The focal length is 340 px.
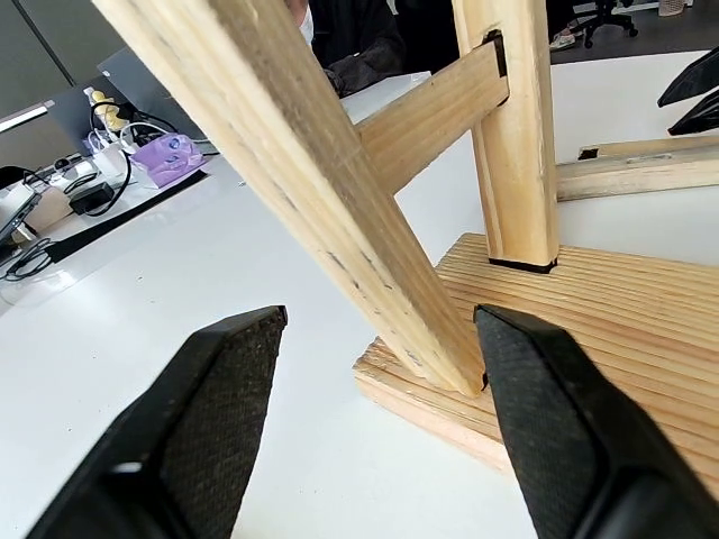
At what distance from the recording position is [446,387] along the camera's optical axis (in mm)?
160

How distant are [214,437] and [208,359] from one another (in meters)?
0.014

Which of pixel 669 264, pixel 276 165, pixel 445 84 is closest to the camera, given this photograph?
pixel 276 165

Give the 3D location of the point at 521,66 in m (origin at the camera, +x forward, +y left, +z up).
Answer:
(0.147, -0.066, 0.097)

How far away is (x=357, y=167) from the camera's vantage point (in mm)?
96

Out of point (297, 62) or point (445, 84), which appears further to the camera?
point (445, 84)

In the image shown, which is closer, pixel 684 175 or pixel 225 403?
pixel 225 403

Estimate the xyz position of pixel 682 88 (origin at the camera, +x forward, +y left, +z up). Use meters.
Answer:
(0.271, -0.255, 0.165)

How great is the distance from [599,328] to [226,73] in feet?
0.600

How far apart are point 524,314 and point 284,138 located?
0.073 meters

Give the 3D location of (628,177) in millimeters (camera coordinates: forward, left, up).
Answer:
(255, -194, 84)

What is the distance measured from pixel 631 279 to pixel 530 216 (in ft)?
0.207

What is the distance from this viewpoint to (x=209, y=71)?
0.077 metres

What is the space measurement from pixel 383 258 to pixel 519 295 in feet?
0.411

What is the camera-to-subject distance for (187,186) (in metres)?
0.703

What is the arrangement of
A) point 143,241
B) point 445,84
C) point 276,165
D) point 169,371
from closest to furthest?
1. point 169,371
2. point 276,165
3. point 445,84
4. point 143,241

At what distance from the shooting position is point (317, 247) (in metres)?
0.109

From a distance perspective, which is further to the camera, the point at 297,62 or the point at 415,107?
the point at 415,107

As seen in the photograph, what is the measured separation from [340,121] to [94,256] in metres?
0.621

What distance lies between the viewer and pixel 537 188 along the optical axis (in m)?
0.175

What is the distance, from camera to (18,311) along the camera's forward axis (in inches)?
18.26

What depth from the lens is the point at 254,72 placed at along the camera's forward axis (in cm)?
7.4

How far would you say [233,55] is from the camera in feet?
0.237
